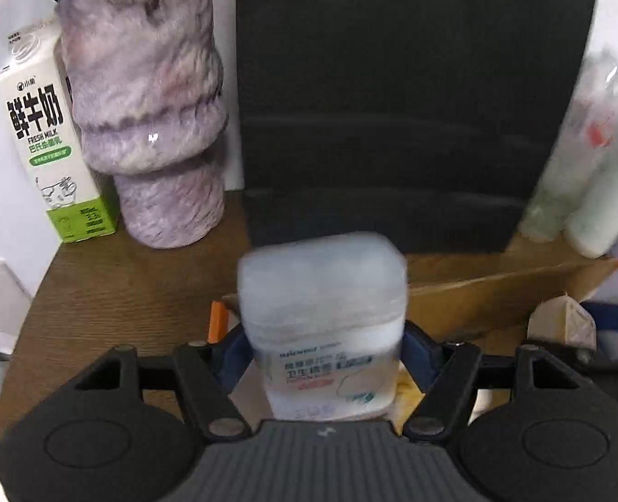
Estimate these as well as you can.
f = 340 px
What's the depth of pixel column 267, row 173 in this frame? Roughly 10.1 in.
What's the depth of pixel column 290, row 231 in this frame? Roughly 11.6 in.
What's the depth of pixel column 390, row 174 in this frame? Roughly 10.2 in.
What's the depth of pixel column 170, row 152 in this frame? Roughly 9.1 in.
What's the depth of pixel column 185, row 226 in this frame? Roughly 11.7 in.
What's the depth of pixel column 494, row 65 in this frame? Roughly 7.4 in.
